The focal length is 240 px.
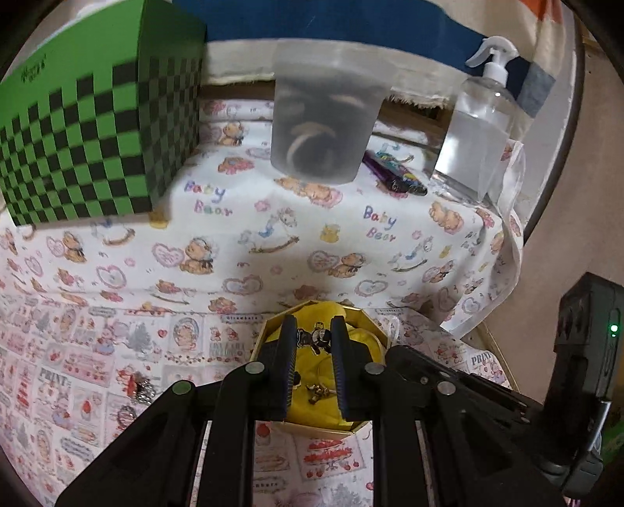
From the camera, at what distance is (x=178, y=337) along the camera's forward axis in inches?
8.03

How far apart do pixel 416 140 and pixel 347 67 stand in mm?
183

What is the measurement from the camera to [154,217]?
0.473 ft

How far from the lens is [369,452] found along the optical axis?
0.151 m

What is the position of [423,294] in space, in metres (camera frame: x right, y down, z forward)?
(0.143, 0.043, 0.277)

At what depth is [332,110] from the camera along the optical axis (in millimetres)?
139

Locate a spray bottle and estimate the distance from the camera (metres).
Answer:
(474,129), 0.184 metres

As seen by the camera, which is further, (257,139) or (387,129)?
(387,129)

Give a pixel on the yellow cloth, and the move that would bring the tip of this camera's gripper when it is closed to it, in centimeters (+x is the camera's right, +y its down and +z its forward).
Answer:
[357, 332], offset (4.5, 3.4, 8.9)

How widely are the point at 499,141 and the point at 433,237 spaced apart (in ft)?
0.487

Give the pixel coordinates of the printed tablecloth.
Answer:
(273,238)

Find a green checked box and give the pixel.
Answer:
(90, 137)

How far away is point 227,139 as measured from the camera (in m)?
0.216

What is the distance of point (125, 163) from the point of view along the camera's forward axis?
0.094 meters

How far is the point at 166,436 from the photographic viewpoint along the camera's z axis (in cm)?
4.2

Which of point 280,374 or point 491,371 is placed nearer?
point 280,374

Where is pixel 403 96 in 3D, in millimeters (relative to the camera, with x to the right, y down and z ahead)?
(91, -161, 181)

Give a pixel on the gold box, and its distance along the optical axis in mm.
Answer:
[269, 332], 201 mm

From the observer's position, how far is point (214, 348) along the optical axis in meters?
0.206

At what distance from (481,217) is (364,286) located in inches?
5.98

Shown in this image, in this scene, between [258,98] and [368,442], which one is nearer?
[368,442]

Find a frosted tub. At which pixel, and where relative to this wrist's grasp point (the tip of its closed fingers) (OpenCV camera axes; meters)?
[326, 117], offset (0.011, -0.132, 0.012)

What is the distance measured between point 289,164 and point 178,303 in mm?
174
